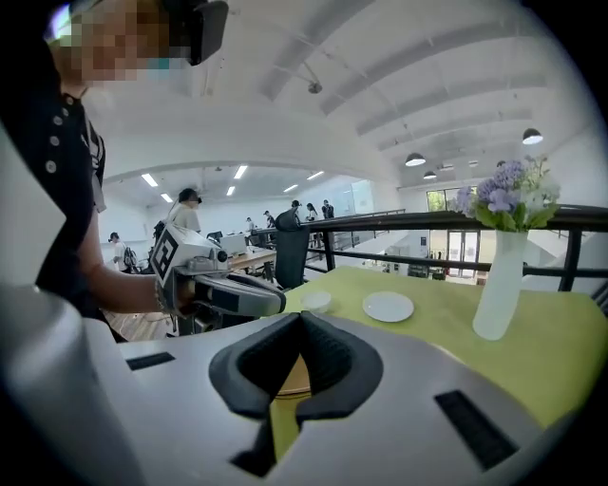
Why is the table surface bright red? It's yellow-green, not red.
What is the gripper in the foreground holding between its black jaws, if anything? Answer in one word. Nothing
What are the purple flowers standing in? The purple flowers are in a white vase.
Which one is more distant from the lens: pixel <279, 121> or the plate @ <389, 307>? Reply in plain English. Pixel <279, 121> is deeper.
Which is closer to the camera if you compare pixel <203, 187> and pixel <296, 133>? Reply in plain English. Pixel <296, 133> is closer to the camera.
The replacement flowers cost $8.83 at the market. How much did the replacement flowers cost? The replacement flowers cost $8.83.
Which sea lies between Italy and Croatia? The Adriatic Sea
